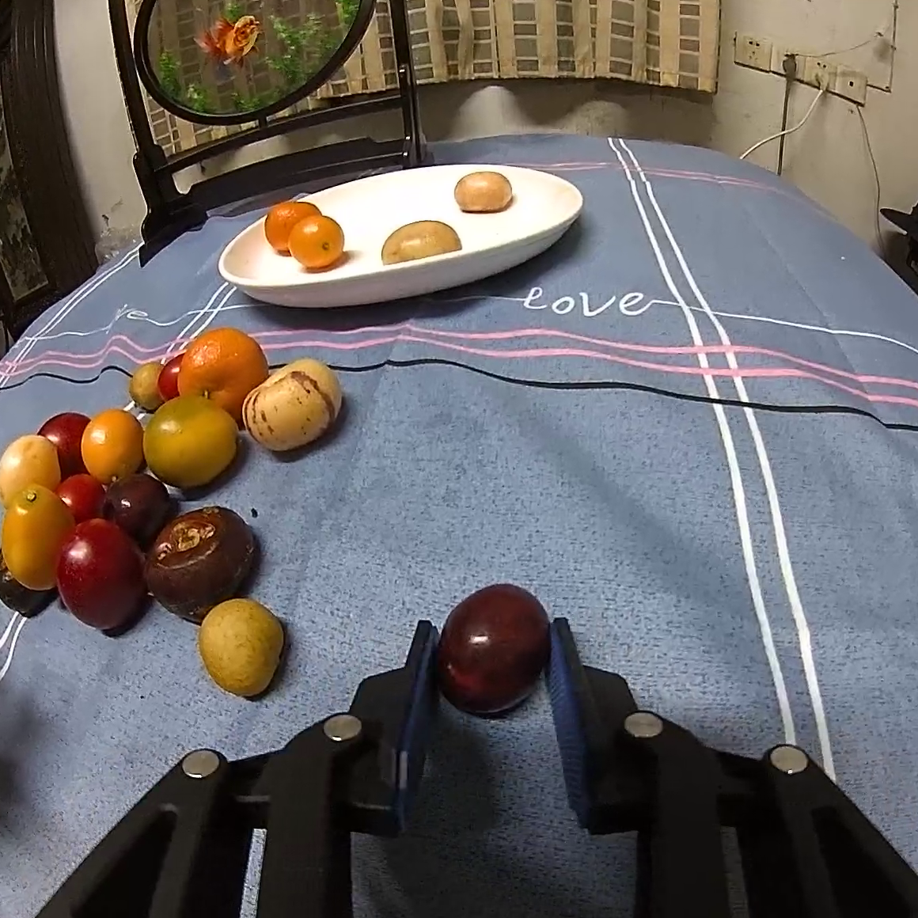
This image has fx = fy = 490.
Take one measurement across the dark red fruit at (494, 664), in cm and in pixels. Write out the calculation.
True size: about 3.2 cm
Edge pixels: (494, 584), (494, 716)
Size in the image = 716 - 584 = 132 px
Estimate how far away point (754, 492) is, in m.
0.15
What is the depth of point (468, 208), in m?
0.33
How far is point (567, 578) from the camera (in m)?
0.14
